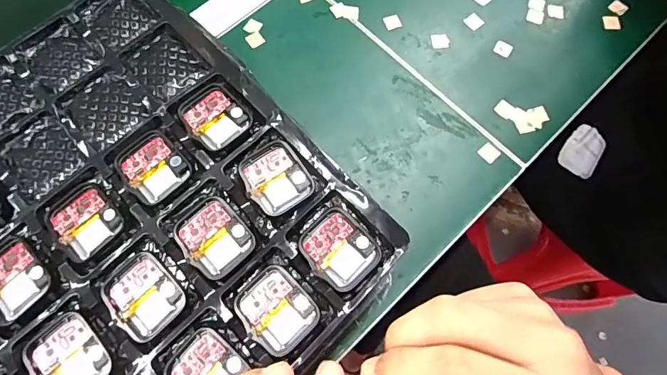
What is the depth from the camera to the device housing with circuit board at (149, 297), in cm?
24.5
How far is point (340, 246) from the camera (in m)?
0.251
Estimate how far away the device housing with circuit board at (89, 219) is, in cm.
25.9
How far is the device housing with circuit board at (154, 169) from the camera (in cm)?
26.7
